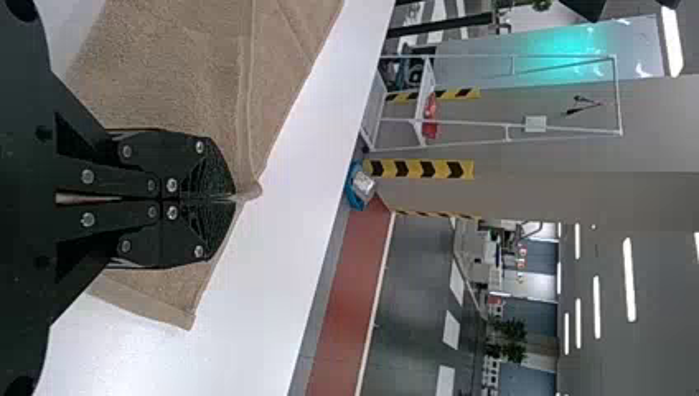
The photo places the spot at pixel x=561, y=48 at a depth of 8.3 feet.
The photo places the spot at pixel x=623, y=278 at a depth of 18.8 feet.
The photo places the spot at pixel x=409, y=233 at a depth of 13.0 feet.
